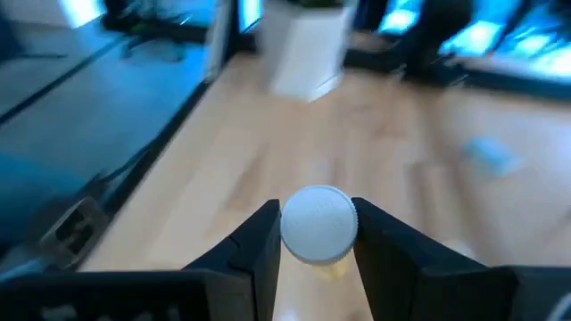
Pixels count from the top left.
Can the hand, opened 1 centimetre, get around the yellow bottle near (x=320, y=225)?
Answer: No.
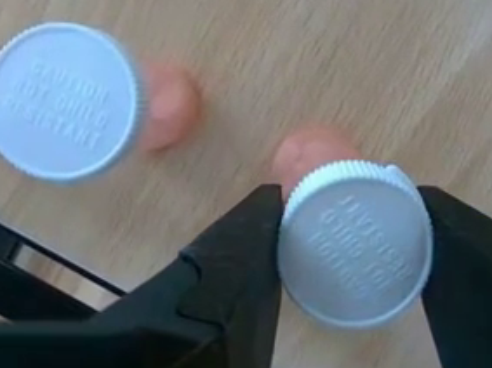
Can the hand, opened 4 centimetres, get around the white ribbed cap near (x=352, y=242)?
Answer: Yes.
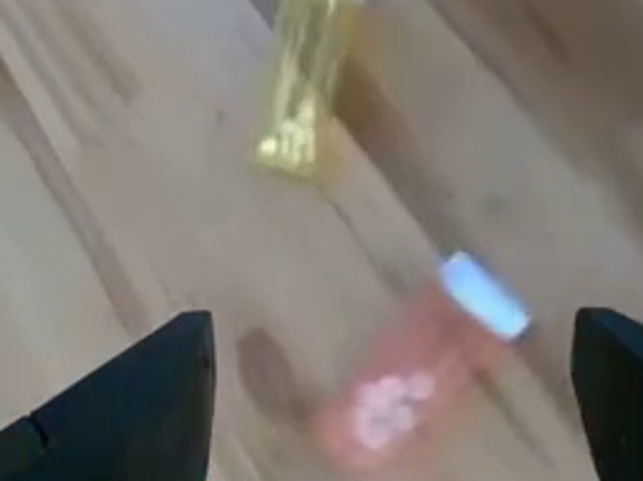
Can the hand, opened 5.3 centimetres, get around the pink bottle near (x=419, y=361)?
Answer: Yes.
